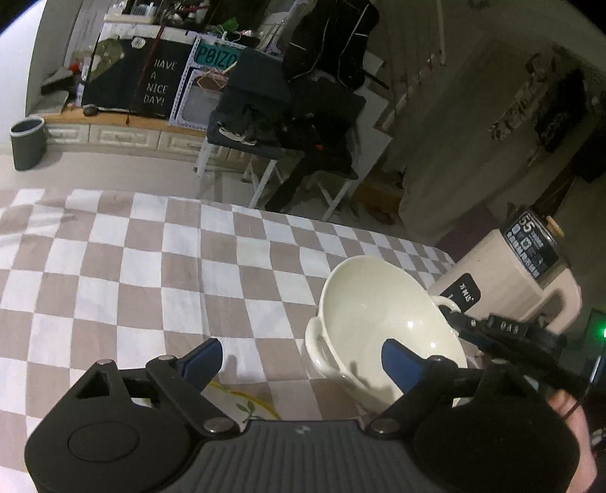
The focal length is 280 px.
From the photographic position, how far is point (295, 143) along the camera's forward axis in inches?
56.98

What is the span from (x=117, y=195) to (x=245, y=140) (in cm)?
115.7

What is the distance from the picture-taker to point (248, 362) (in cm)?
21.3

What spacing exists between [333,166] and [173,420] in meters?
1.666

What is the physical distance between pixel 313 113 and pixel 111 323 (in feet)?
5.612

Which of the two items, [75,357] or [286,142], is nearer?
[75,357]

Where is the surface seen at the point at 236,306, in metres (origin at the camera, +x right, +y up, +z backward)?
(-0.058, -0.027, -0.242)

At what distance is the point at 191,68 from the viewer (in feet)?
3.784

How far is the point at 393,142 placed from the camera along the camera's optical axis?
7.131 feet

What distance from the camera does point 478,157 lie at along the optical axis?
6.143 ft

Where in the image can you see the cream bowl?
[379, 322]

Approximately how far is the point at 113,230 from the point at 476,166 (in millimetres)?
2521

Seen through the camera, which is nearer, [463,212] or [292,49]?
[292,49]

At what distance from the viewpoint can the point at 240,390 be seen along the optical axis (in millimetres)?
195

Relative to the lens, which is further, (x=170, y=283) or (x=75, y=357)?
(x=170, y=283)

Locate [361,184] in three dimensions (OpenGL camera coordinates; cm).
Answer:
(50.8, 77.9, -227.8)

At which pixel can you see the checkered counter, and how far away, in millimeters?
(151,273), 219 millimeters

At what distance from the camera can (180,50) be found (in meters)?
1.063

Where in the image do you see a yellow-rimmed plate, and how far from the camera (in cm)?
(242,398), 15.7 cm

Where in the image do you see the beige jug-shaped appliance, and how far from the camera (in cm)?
(507, 280), 29.4 cm

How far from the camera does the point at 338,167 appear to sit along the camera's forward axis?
1.581m
